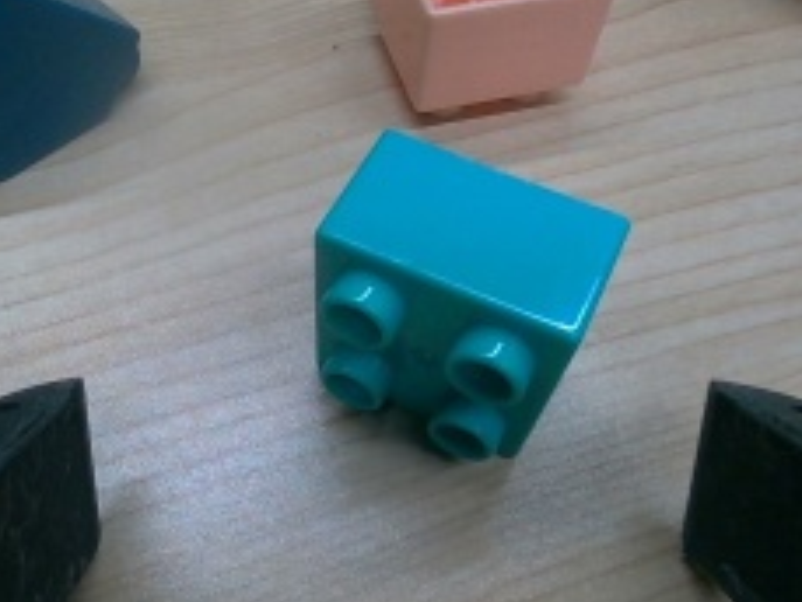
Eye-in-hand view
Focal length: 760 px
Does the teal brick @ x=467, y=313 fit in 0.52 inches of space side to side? No
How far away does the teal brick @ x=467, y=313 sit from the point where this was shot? 3.3 inches
